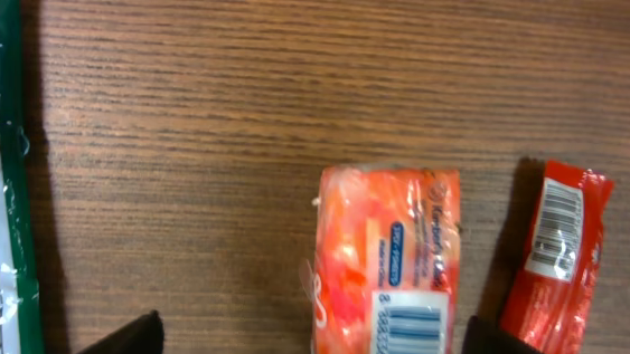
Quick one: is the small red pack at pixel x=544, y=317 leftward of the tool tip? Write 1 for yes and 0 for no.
0
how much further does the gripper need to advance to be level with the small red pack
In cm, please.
roughly 2.4cm
